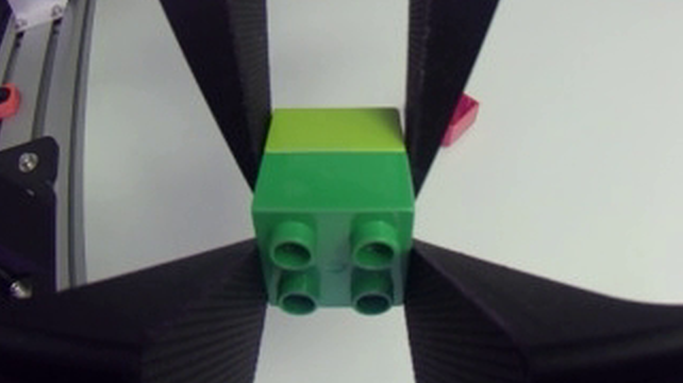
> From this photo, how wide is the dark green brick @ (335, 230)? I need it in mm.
Approximately 31 mm
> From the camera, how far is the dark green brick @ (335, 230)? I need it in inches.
Approximately 3.6 in
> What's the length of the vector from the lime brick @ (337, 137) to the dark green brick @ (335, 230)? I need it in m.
Approximately 0.025 m
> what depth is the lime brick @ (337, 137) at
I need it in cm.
Approximately 11.0 cm
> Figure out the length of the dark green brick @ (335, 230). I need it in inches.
Approximately 1.8 in
